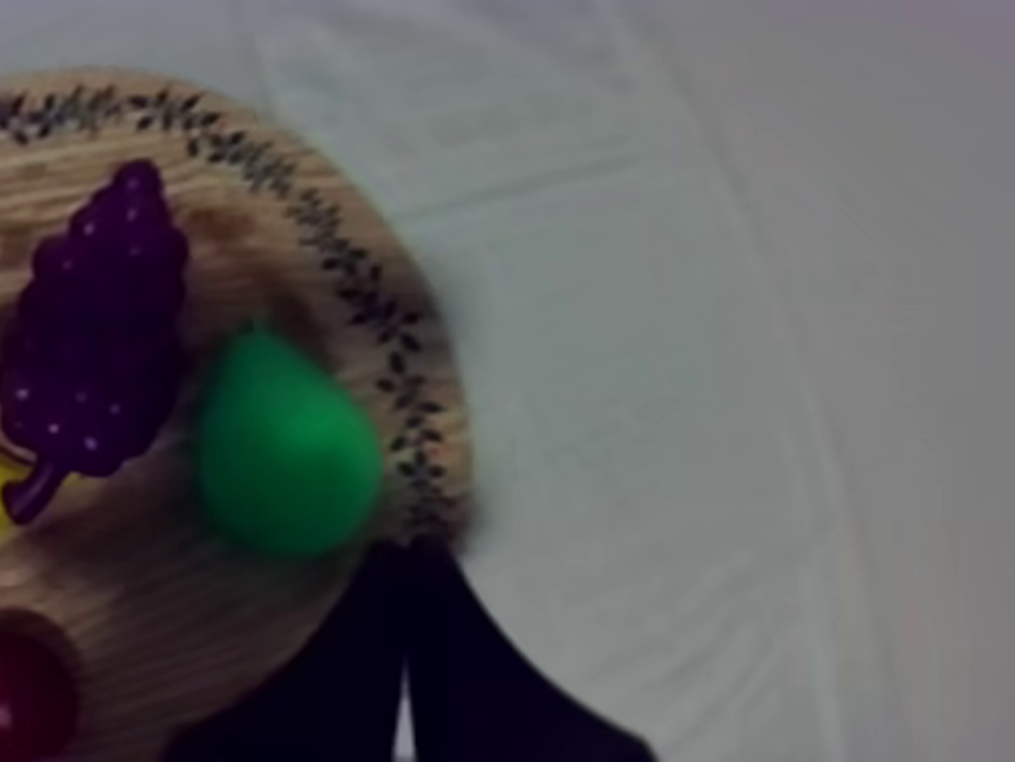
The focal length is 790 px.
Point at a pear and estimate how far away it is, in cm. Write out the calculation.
Pixel: (284, 450)
Endpoints: (201, 413), (379, 491)
Span in pixels = sqrt((379 - 201)^2 + (491 - 413)^2) = 194 px
Physical span: about 6.2 cm
Distance = focal length * physical span / span in pixels = 790 * 6.2 / 194 = 25.2 cm
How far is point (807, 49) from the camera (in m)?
0.35
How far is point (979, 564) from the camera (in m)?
0.36
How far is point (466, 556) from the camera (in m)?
0.31
